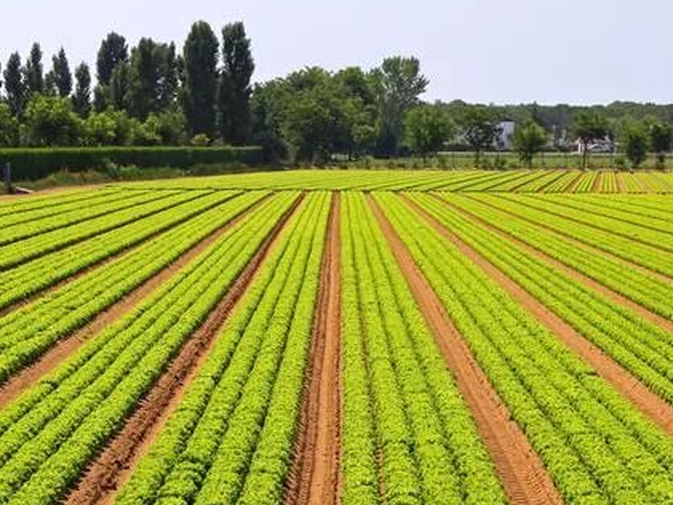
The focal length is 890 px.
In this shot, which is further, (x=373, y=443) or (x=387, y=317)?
(x=387, y=317)

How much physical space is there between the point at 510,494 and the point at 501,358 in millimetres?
7100

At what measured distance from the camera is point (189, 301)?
85.0ft

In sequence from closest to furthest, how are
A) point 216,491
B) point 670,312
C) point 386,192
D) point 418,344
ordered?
point 216,491 → point 418,344 → point 670,312 → point 386,192

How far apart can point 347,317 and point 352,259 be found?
433 inches

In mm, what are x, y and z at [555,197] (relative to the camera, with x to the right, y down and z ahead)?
(18096, -4535, 72926)

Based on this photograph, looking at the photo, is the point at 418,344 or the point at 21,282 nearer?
the point at 418,344

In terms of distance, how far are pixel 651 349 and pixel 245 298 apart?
12012mm

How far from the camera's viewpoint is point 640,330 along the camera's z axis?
22524 mm

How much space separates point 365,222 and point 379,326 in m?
27.3

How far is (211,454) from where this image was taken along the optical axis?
45.2 feet

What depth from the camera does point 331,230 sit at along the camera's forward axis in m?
46.1

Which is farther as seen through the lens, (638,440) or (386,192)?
(386,192)

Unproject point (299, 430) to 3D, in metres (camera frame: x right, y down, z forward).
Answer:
(-0.63, 3.09, 15.35)

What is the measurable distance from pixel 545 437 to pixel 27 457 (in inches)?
320

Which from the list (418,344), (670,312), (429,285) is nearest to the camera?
(418,344)

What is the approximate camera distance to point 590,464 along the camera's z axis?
13.3m

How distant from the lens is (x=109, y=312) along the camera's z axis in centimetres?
2520

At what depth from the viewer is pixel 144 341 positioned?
20.8 m

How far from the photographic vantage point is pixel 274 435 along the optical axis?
47.5 ft

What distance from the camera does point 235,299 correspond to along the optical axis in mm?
27200

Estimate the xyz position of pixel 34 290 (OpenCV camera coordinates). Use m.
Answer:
(-9.15, 1.16, 27.41)

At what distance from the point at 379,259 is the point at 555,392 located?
18.4 metres
